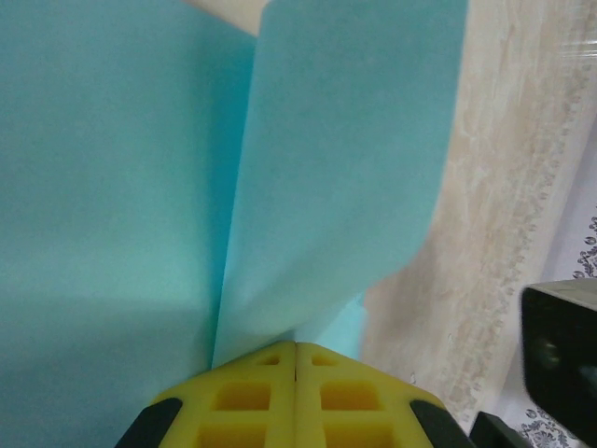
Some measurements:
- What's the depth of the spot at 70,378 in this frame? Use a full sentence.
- Relative to the camera, the spot at 70,378 sits at a depth of 5.5 centimetres.
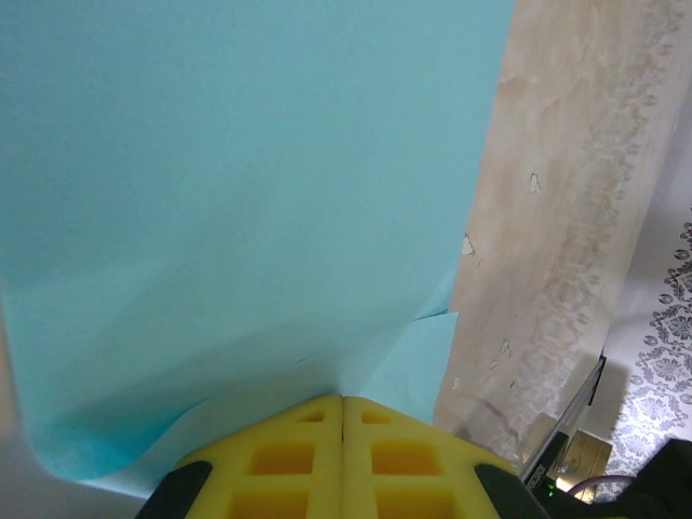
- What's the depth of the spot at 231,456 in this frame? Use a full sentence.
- Relative to the camera, the spot at 231,456 sits at a depth of 6.6 centimetres.
